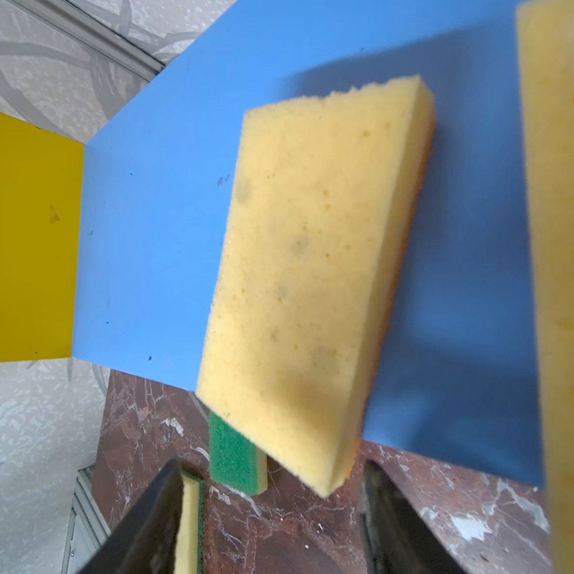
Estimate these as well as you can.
Listing them left to right as the camera sees them, which should I name first, the green sponge at pixel (238,461) or the pale sponge at pixel (334,156)?
a) the green sponge b) the pale sponge
=> a) the green sponge
Claim one: the pale sponge at pixel (334,156) sits left of the green sponge at pixel (238,461). Claim two: the pale sponge at pixel (334,156) sits right of the green sponge at pixel (238,461). Which claim is true, the first claim or the second claim?
a) the second claim b) the first claim
=> a) the second claim
